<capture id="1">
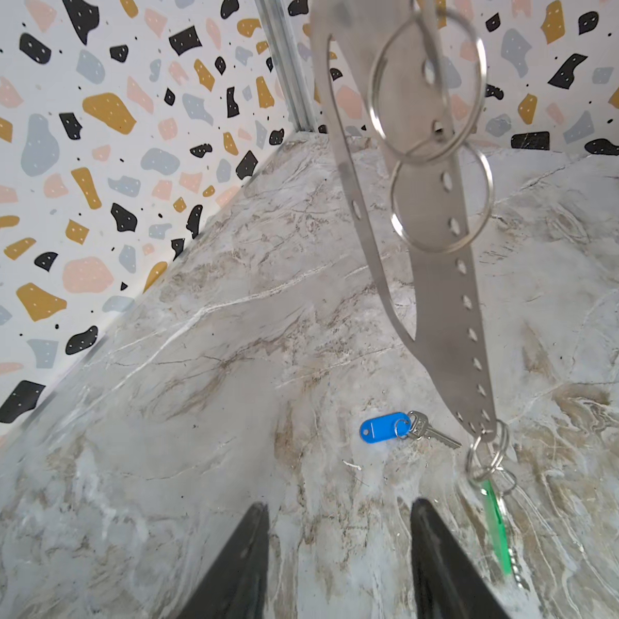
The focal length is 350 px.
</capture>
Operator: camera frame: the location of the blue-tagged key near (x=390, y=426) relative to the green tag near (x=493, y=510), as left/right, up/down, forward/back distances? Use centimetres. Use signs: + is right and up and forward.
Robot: (-7.3, 4.7, 5.5)
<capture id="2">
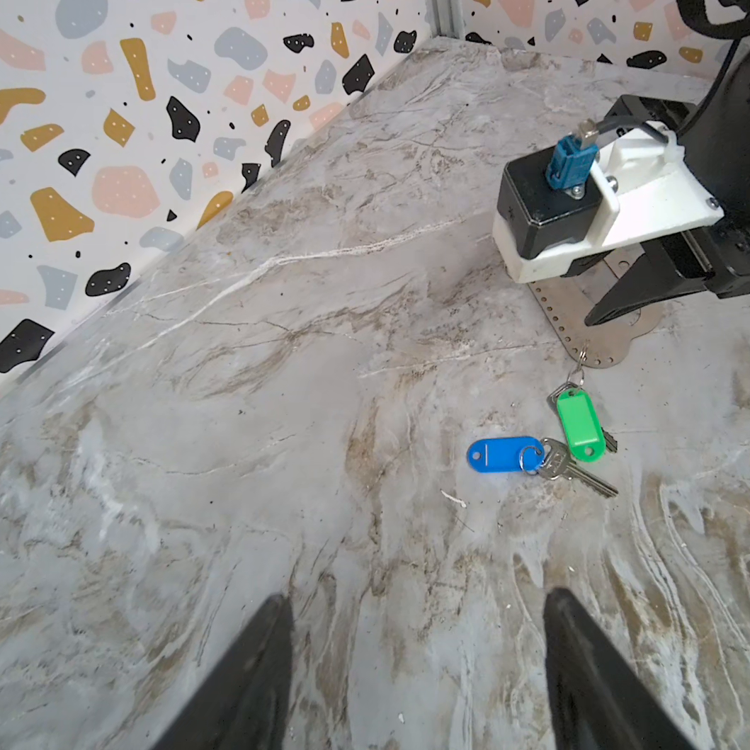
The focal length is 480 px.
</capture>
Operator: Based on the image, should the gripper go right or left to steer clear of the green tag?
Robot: left
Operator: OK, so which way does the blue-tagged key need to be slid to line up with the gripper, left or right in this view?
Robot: left
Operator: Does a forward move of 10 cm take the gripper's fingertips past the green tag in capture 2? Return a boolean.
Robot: False
